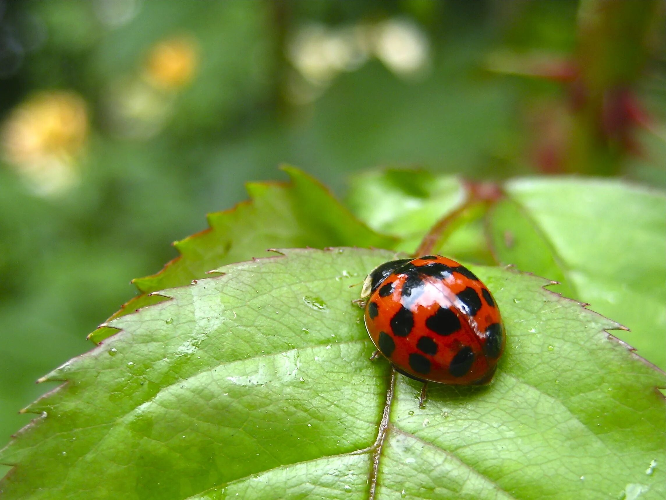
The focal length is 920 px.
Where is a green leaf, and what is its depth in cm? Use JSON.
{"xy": [259, 235], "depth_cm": 3.9}
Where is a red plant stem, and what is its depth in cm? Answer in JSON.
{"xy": [449, 218], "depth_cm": 4.3}
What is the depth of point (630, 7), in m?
0.05
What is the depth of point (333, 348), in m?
0.03
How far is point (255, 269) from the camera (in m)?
0.04
